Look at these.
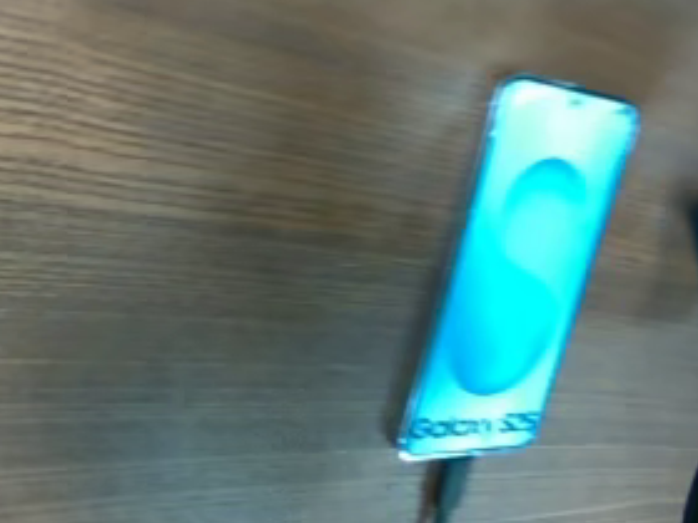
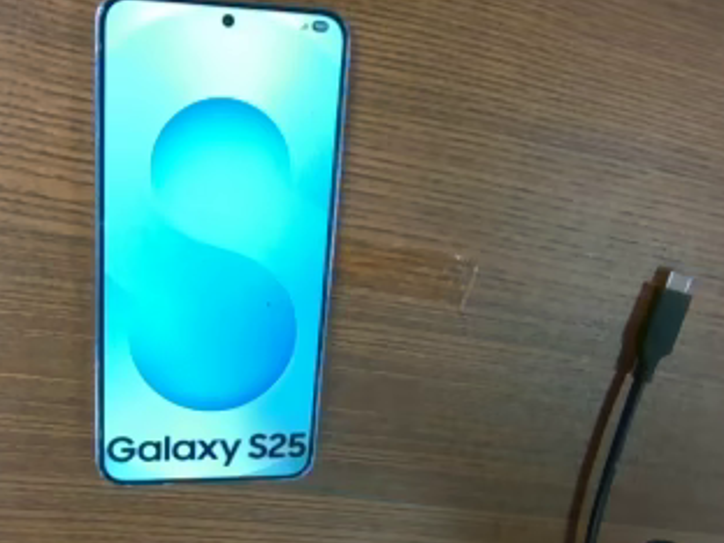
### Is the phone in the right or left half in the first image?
right

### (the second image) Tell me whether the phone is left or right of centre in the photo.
left

